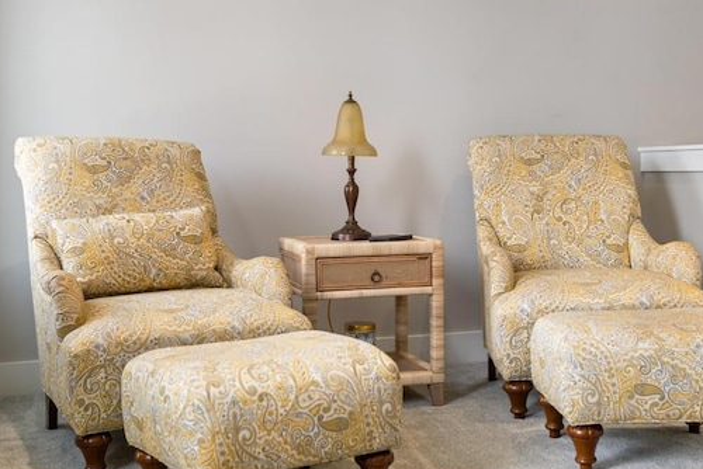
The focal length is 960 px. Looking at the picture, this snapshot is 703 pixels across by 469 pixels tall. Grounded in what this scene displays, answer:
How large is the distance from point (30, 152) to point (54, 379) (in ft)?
2.75

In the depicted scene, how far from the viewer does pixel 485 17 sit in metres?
4.03

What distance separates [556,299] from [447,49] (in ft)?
4.47

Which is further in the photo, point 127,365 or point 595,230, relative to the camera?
point 595,230

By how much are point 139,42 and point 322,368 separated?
190 centimetres

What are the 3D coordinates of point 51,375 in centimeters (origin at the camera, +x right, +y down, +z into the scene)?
(-87, 41, 281)

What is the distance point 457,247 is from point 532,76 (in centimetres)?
81

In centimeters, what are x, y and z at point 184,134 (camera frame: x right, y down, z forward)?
(-65, -39, 374)

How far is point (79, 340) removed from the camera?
2.55 metres

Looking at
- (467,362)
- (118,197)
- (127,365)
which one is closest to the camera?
(127,365)

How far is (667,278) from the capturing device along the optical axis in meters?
3.18

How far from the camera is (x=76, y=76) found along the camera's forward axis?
3.61 m

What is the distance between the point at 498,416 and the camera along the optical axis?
318 centimetres

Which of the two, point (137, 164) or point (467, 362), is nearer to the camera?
point (137, 164)

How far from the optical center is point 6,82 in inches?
140

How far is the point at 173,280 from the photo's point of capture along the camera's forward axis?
10.1 feet

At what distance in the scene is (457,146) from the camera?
4023mm

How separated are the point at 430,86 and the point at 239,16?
83cm

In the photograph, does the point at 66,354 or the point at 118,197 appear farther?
the point at 118,197

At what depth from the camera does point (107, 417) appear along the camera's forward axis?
257 centimetres

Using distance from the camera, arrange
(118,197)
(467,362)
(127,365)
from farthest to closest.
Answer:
(467,362) → (118,197) → (127,365)

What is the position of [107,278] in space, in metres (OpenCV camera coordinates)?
(-0.76, 0.14, 2.99)

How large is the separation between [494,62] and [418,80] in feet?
1.15
